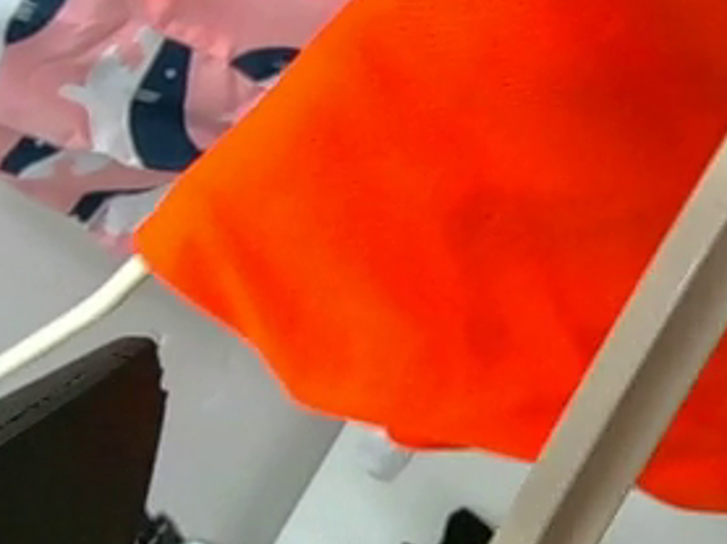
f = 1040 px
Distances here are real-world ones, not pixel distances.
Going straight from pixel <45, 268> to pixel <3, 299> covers 31mm.
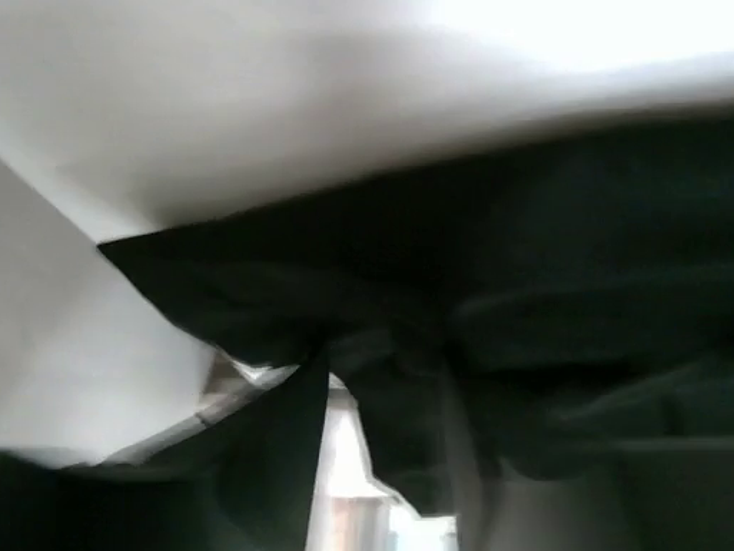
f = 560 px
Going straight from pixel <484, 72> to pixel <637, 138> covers 29mm.
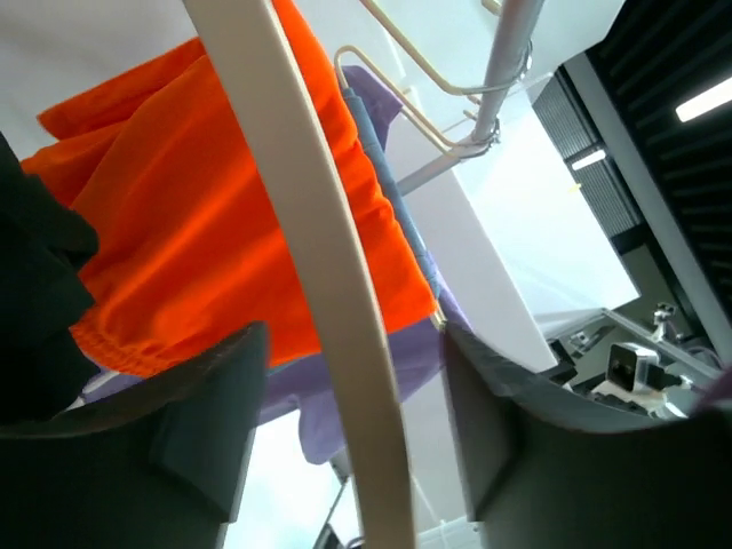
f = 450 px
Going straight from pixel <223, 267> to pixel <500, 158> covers 2086mm.
